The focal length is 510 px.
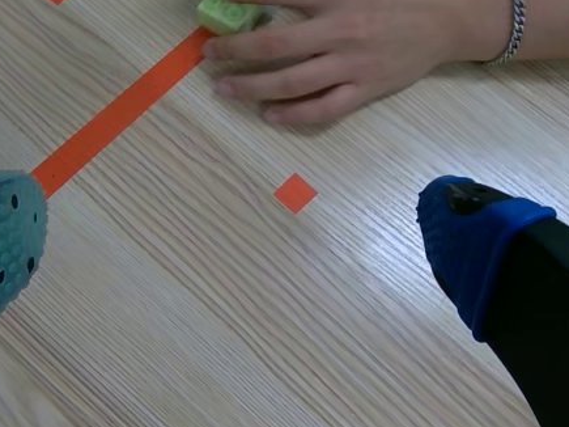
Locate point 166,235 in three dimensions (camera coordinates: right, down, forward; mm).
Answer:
(-69, 12, 300)

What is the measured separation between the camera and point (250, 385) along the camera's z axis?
11.18 inches

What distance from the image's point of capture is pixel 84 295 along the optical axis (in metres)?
0.287

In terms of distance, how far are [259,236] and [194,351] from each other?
74mm

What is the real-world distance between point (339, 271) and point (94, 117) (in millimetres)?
178

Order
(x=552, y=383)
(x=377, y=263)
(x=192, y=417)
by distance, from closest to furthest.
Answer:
(x=552, y=383) < (x=192, y=417) < (x=377, y=263)

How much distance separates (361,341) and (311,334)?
0.094ft

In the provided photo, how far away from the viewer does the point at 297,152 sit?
0.322 metres

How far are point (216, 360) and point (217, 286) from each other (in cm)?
4.1

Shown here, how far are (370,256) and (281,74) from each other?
121 mm

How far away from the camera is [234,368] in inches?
11.23

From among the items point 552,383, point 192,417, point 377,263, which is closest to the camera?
point 552,383

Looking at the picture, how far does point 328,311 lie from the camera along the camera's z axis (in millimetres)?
298

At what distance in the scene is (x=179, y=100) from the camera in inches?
12.75

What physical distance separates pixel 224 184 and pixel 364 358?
130 mm

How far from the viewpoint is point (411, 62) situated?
0.313m

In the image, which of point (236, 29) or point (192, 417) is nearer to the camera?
point (192, 417)

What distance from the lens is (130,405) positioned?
0.275 metres

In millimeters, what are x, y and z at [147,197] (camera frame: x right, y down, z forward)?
(-82, -10, 305)

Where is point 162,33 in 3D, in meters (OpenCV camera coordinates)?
(-0.082, -0.121, 0.335)

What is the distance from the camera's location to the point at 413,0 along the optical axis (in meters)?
0.294

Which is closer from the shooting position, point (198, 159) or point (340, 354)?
point (340, 354)

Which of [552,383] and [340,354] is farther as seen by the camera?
[340,354]
